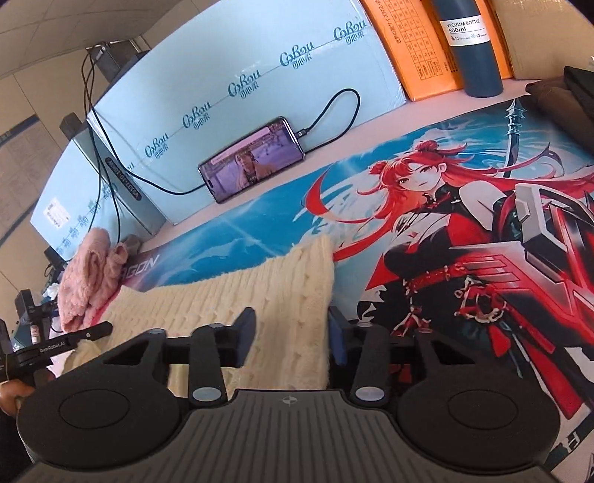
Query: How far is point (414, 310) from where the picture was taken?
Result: approx. 5.8 in
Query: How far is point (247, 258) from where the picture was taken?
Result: approx. 11.2 in
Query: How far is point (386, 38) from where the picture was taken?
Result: approx. 12.3 in
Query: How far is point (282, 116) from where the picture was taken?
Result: approx. 14.9 in
